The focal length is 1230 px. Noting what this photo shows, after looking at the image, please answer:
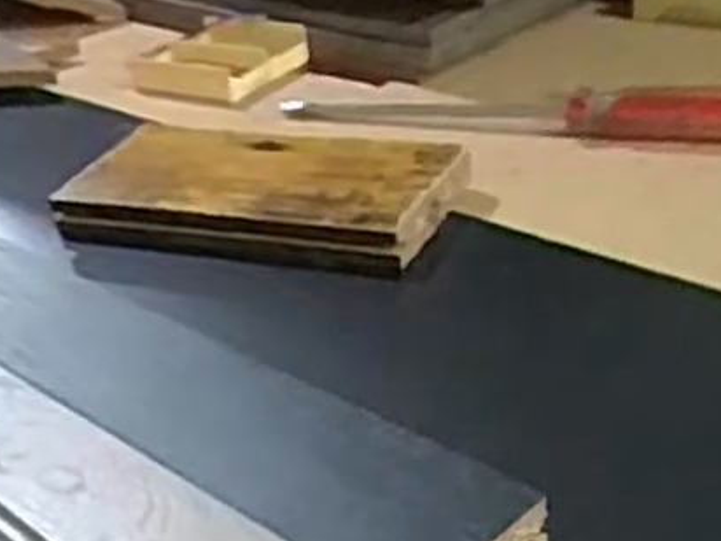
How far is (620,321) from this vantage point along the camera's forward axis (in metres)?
0.389

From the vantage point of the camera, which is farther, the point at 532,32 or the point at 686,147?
the point at 532,32

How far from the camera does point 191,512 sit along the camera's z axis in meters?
0.303

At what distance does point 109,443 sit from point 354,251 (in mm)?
139

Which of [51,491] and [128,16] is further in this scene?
[128,16]

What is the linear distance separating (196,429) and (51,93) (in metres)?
0.360

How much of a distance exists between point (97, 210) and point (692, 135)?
0.240 meters

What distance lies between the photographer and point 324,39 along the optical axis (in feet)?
2.103

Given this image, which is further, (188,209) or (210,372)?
(188,209)

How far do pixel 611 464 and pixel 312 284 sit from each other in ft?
0.464

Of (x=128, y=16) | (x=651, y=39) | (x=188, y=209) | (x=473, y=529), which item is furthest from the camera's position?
(x=128, y=16)

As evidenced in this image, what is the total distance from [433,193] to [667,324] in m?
0.110

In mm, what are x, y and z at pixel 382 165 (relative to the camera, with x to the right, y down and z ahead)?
(8, -40, 475)

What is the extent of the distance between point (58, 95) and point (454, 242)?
11.10 inches

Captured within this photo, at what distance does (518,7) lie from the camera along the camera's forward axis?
0.637m

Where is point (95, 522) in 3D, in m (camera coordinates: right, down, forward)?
(-0.066, 0.062, 0.300)

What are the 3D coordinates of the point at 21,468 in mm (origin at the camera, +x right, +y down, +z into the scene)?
(-90, 52, 322)

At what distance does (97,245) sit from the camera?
481 mm

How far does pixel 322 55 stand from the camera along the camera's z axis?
645 mm

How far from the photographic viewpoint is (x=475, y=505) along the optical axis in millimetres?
294

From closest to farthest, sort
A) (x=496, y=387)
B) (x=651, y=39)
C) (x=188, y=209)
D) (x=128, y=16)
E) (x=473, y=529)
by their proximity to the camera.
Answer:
(x=473, y=529)
(x=496, y=387)
(x=188, y=209)
(x=651, y=39)
(x=128, y=16)

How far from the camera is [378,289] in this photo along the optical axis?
0.427 metres

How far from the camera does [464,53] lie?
61.3 centimetres
